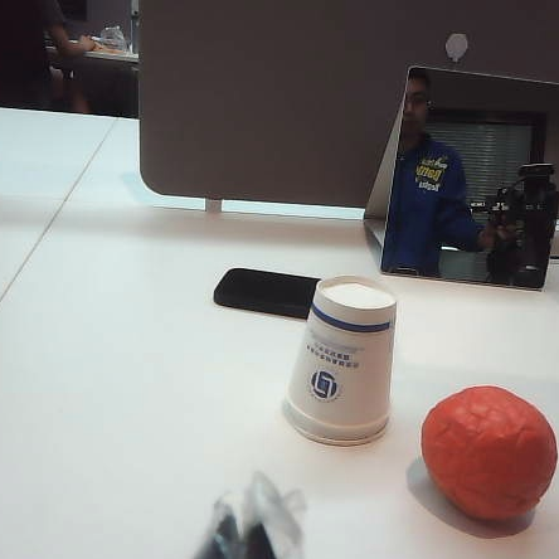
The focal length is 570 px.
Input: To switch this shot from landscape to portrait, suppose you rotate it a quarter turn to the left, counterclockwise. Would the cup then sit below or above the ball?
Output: below
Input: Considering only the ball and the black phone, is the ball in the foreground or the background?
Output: the foreground
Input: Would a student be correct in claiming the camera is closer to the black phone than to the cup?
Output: no
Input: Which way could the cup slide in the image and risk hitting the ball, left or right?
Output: right
